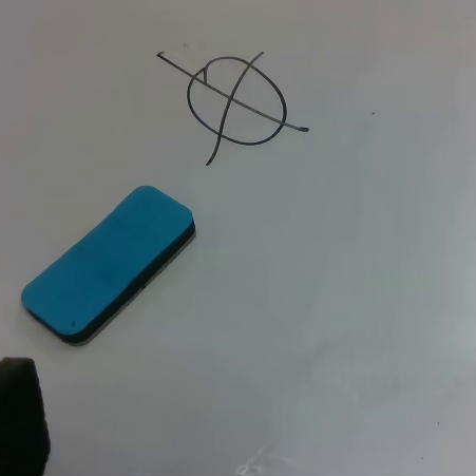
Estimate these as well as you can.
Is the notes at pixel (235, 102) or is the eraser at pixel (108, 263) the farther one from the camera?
I'd go with the notes.

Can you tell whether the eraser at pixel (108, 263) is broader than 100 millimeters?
No.

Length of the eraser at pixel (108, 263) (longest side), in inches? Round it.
Around 4 inches long.

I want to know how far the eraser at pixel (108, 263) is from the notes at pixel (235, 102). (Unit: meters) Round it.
Straight line: 0.17 meters.

